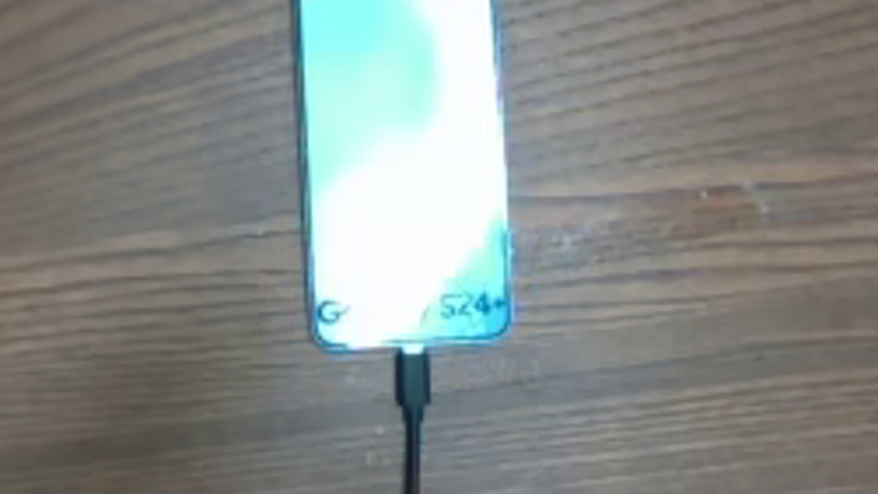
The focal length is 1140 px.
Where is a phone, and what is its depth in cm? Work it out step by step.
Pixel: (404, 166)
Opposite edges: (303, 139), (502, 129)
Apparent span = √((502 - 303)² + (139 - 129)²) = 199 px
Real span ≈ 7.4 cm
Depth = focal length × real span / apparent span = 1140 × 7.4 / 199 = 42.4 cm
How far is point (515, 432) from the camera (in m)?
0.435
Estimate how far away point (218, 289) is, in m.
0.431
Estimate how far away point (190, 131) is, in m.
0.430
